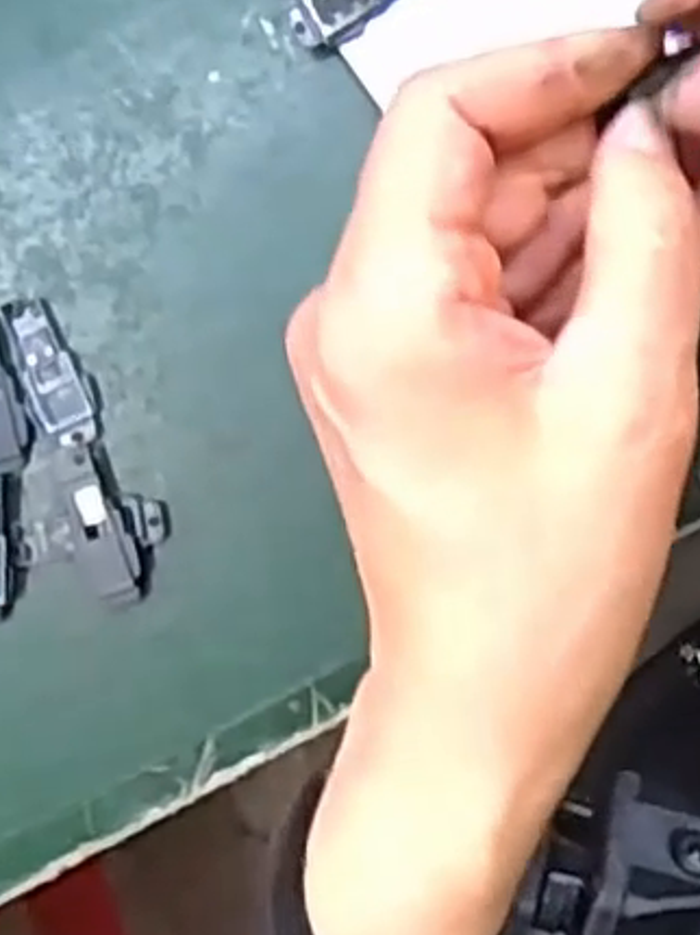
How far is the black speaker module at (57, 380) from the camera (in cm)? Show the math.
Edge pixels: (33, 298), (75, 443)
Physical size ≈ 3.9 cm
Size in the image = √((75 - 33)² + (443 - 298)²) = 151 px
Focal length ≈ 1290 px
Distance = focal length × physical size / size in the image = 1290 × 3.9 / 151 = 33.3 cm
